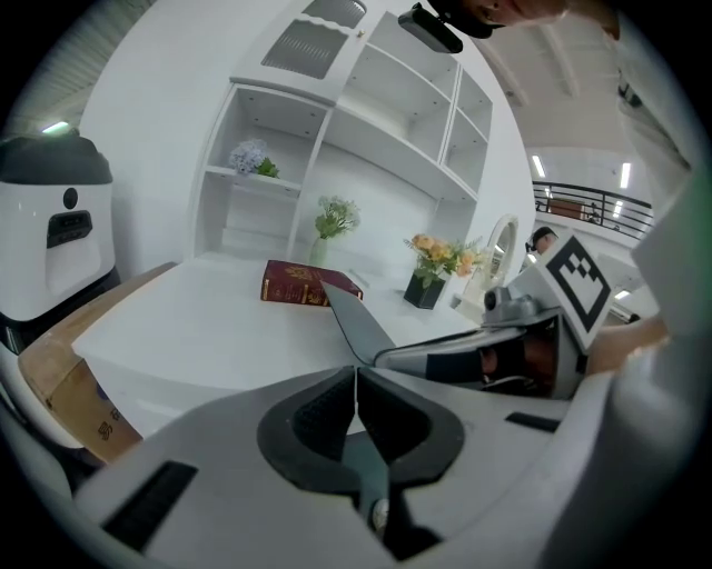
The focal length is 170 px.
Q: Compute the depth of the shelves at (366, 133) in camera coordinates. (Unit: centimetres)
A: About 43.3 cm
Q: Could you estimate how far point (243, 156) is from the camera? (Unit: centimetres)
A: About 28.7 cm
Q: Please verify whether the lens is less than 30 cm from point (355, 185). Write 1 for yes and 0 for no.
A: 0
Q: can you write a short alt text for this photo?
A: a fisheye view of a gripper over a white desk with a book, flowers and shelves.
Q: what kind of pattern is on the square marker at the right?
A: a black and white blocky pattern
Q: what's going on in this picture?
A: a wide-angle gripper camera looks across a white desk and shelving unit decorated with flowers, while a person holds a second gripper-like device on the right.
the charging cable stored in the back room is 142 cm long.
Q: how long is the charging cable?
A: 142 cm
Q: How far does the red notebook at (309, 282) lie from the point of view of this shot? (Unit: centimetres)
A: About 35.2 cm
